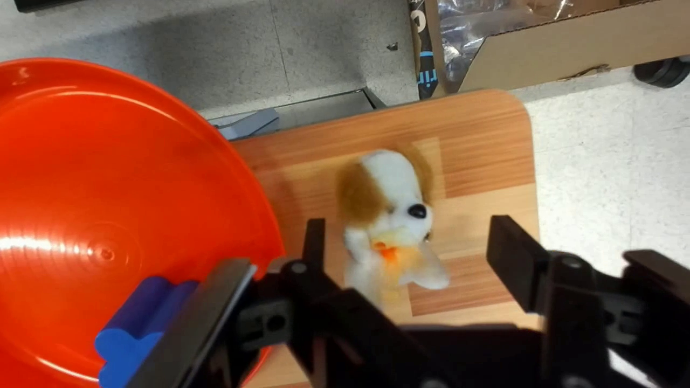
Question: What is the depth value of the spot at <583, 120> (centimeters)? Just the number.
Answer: 69.3

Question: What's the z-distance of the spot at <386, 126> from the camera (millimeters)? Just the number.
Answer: 185

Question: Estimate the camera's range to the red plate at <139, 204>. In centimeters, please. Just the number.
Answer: 19.1

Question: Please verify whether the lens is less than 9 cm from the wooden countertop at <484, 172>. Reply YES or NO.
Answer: NO.

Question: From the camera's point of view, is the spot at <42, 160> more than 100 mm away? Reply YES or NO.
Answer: YES.

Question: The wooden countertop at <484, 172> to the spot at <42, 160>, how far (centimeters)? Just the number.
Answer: 20.7

